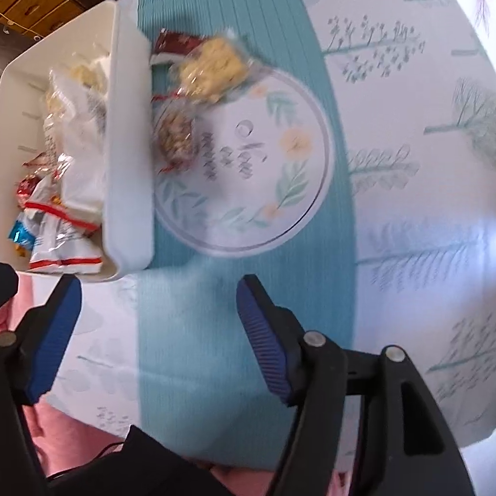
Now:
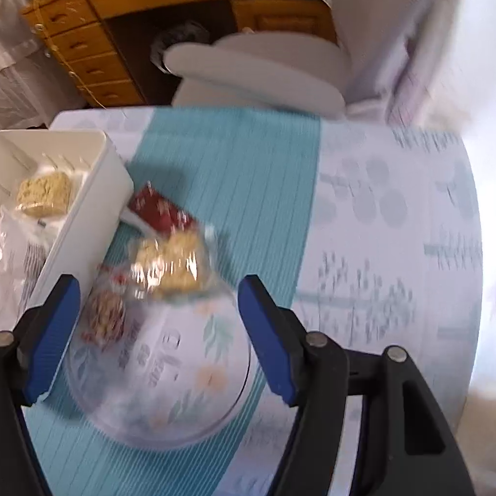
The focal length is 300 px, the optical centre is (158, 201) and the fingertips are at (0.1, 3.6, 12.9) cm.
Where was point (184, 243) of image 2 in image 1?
[215, 45]
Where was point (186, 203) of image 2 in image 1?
[200, 30]
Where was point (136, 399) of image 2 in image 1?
[240, 199]
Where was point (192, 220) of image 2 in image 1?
[212, 35]
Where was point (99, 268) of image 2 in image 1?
[151, 102]
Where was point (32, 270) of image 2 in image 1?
[98, 110]
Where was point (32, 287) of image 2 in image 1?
[103, 124]
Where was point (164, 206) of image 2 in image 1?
[183, 38]
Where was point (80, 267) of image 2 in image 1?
[135, 110]
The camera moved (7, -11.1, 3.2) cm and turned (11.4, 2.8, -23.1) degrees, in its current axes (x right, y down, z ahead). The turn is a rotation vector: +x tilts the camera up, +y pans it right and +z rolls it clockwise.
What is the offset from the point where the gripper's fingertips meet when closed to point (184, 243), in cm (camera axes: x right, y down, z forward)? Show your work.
Match in image 1: (215, 45)
Lens distortion: too large to triangulate
Estimated depth: about 27.5 cm
Right of the camera = (x - centre x) * depth / focal length = (184 - 158) * 27.5 / 300 = 2.4 cm
Down from the camera = (y - centre y) * depth / focal length = (243 - 201) * 27.5 / 300 = 3.9 cm
Offset = (right, down, depth) - fingertips = (2.4, 3.9, 27.5) - (0.1, 3.6, 12.9) = (2.3, 0.3, 14.6) cm
If I closed now, would that point be between the fingertips? no
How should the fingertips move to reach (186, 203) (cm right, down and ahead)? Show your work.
Match in image 1: (200, 30)
Lens distortion: too large to triangulate
Estimated depth: about 33.0 cm
Right of the camera = (x - centre x) * depth / focal length = (186 - 158) * 33.0 / 300 = 3.1 cm
Down from the camera = (y - centre y) * depth / focal length = (203 - 201) * 33.0 / 300 = 0.2 cm
Offset = (right, down, depth) - fingertips = (3.1, 0.2, 33.0) - (0.1, 3.6, 12.9) = (3.0, -3.4, 20.1) cm
If I closed now, would that point be between the fingertips? no
